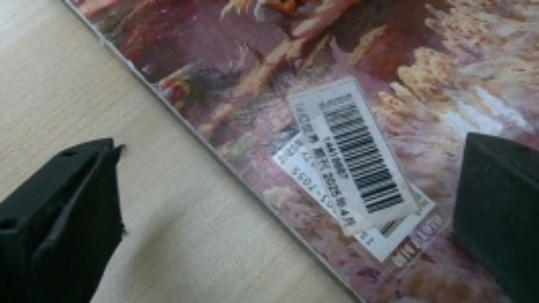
direction to move the colourful magazine to reach the white barcode sticker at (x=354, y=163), left or right: left
For the colourful magazine versus the white barcode sticker in the camera frame, the vertical direction is up.
